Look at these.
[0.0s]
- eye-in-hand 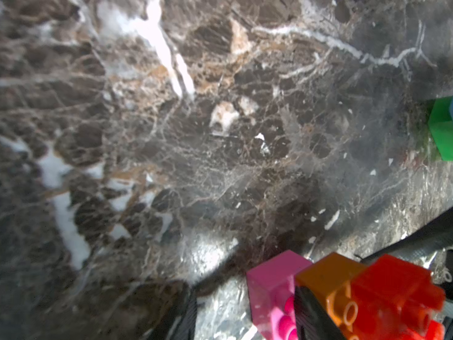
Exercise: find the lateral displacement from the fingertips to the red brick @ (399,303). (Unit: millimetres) 63 to the right
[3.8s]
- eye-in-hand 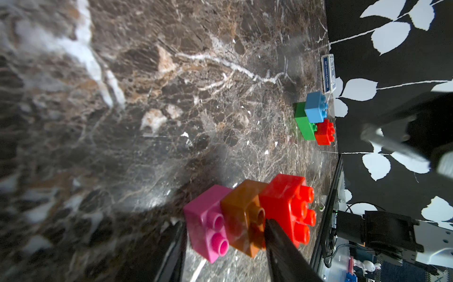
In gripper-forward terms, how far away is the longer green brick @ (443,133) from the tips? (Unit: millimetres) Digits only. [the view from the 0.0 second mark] 150
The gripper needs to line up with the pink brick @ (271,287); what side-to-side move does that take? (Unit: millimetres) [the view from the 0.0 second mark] 14 to the right
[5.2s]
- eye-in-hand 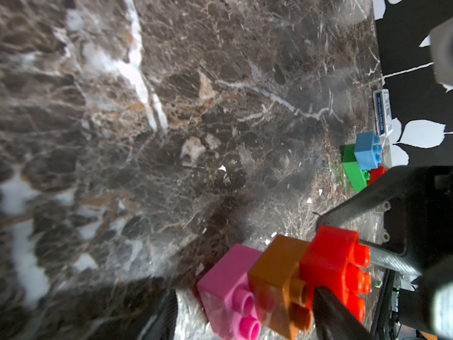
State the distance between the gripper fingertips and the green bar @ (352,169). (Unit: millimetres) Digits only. 250
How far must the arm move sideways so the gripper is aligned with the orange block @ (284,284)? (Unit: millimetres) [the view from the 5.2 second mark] 18 to the right
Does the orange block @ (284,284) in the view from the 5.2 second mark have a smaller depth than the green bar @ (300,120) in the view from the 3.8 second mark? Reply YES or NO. YES
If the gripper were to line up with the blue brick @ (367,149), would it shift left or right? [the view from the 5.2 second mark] right
